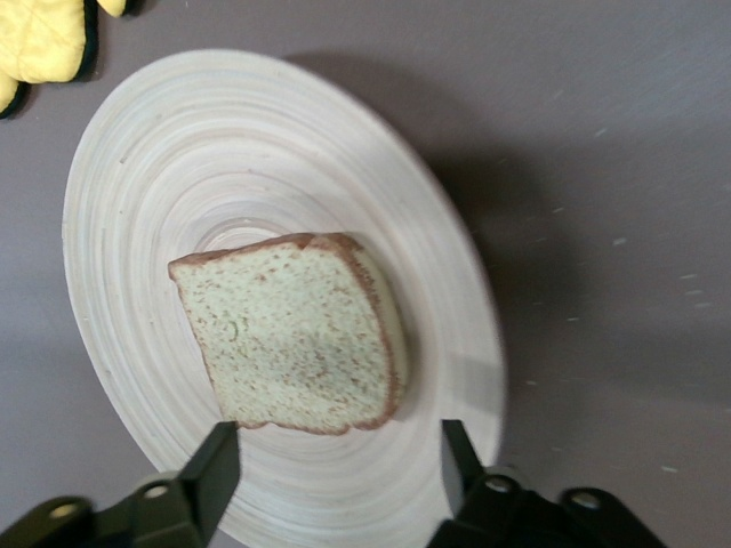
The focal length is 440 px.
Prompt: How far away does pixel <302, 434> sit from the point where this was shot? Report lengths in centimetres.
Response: 27.8 centimetres.

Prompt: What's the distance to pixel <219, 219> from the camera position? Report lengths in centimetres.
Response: 25.8 centimetres.

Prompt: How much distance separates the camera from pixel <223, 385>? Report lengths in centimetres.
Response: 27.8 centimetres.

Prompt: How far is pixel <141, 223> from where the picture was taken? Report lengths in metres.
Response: 0.280 metres.

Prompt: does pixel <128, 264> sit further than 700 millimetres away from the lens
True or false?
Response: False.

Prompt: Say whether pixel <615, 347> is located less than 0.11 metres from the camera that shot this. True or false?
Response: False.

